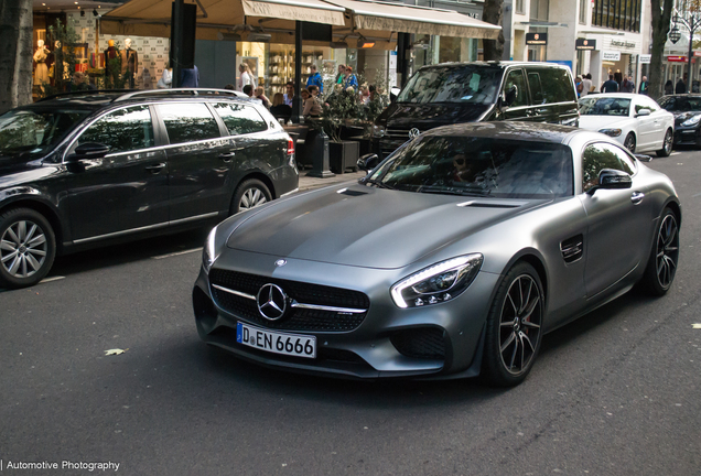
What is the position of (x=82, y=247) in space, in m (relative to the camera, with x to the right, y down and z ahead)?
(-2.50, 0.09, 7.56)

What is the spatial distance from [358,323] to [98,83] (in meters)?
15.2

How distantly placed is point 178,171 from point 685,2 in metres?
47.9

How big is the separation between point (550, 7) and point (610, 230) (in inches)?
1707

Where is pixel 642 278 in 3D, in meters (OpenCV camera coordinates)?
(2.30, 0.32, 6.41)

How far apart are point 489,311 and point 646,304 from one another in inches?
105

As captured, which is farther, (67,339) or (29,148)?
(29,148)

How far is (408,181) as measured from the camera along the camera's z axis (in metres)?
5.70

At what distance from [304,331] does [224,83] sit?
21.2 meters

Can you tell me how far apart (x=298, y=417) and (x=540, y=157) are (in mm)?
2604

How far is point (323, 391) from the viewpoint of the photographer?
4445 millimetres

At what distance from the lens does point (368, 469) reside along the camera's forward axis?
3.55 m

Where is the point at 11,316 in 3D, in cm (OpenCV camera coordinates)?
(-255, 59, 609)

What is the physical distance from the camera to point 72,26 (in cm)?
1962

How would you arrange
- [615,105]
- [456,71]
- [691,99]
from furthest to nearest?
[691,99] → [615,105] → [456,71]

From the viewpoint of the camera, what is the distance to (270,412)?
416cm

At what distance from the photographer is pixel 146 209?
8031mm

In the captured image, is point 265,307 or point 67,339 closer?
point 265,307

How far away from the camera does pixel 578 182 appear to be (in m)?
5.44

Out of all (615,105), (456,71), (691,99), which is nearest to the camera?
(456,71)

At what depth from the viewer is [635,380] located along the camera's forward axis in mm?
4723

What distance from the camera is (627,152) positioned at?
650 centimetres

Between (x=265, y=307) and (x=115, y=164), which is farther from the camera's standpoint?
(x=115, y=164)
